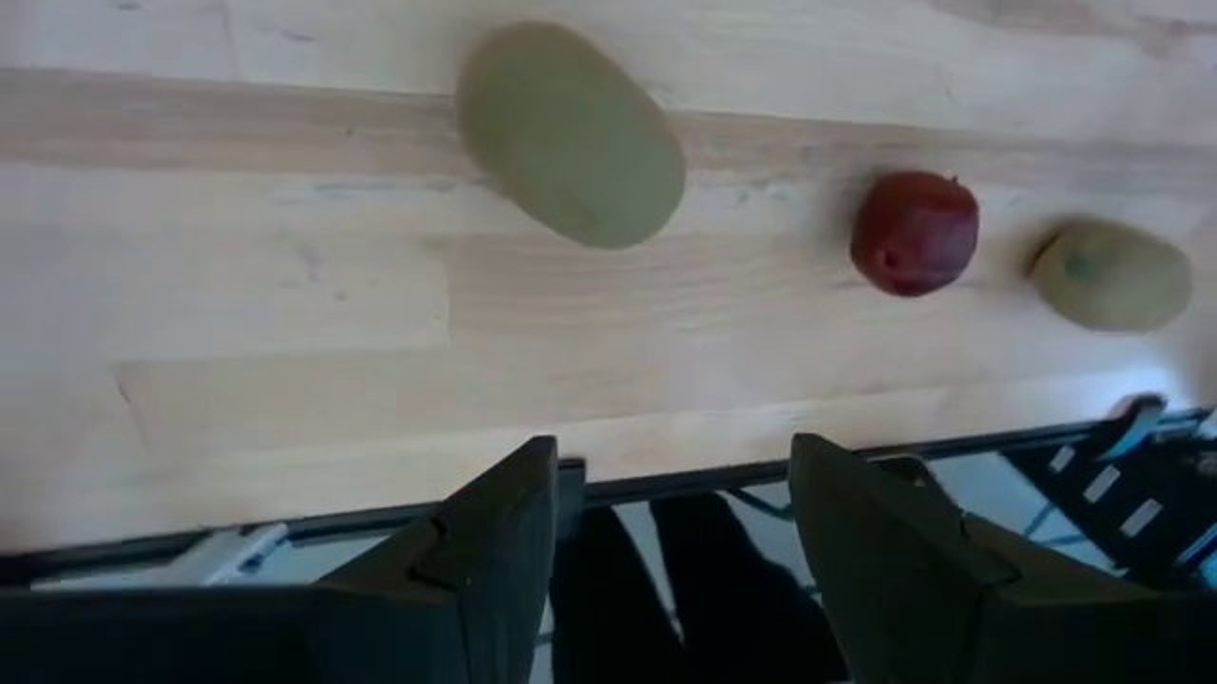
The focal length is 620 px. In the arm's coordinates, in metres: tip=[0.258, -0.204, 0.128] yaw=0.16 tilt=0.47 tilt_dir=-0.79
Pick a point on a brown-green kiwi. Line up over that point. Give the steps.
Brown-green kiwi: at (567, 135)
Where the gripper would land: (560, 218)
Offset right in the image ~ 0.003 m
Offset up in the image ~ 0.024 m
Image right, in the arm's axes = (cos(yaw), sin(yaw)) = (cos(0.16), sin(0.16)) = (0.987, 0.159)
Image up, in the arm's axes = (-sin(yaw), cos(yaw)) = (-0.159, 0.987)
Move = offset right * image right + offset up * image up = 0.003 * (0.987, 0.159) + 0.024 * (-0.159, 0.987) = (-0.001, 0.024) m
New position = tip + move = (0.258, -0.204) + (-0.001, 0.024) = (0.257, -0.180) m
Distance to move = sqrt((-0.001)**2 + 0.024**2) = 0.024 m
Lined up already (within 0.02 m)? 0.024 >= 0.02, so no
